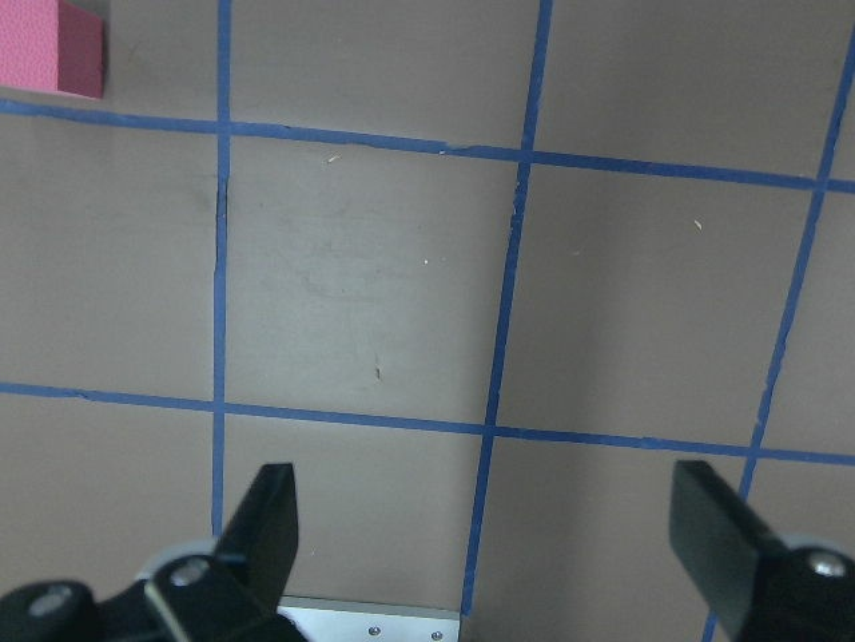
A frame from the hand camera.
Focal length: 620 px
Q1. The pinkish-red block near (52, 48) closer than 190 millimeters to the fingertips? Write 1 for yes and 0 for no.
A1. 0

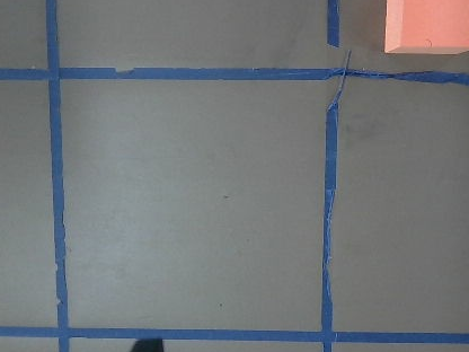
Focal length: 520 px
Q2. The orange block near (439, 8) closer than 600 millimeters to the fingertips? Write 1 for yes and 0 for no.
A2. 1

